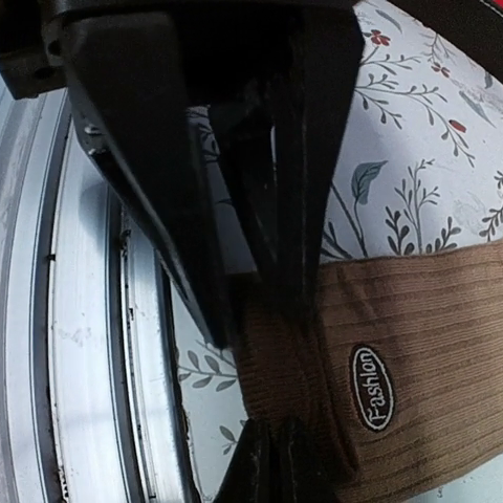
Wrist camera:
Q: Which side, right or left, should the arm veer to deliberately nudge the brown knit?
A: Right
Q: Does the brown knit fall inside the right half of the frame?
A: Yes
